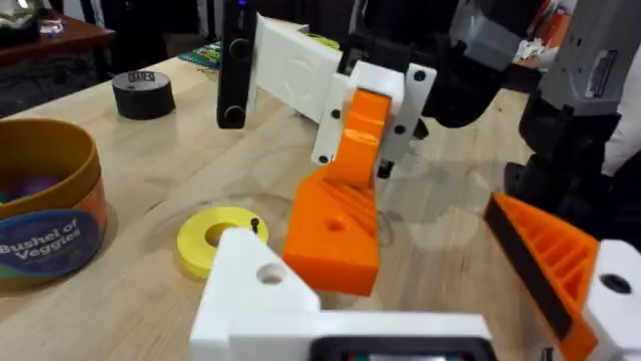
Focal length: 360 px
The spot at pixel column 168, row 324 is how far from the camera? About 30.1 centimetres
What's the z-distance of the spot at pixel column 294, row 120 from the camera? About 62.7 centimetres
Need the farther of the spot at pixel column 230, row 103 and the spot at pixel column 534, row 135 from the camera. The spot at pixel column 534, row 135
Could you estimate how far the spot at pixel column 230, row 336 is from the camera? About 9.7 centimetres
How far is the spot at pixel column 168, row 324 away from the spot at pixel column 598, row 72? About 44.8 centimetres
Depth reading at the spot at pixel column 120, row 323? About 29.8 centimetres
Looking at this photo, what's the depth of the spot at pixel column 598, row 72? About 34.4 centimetres
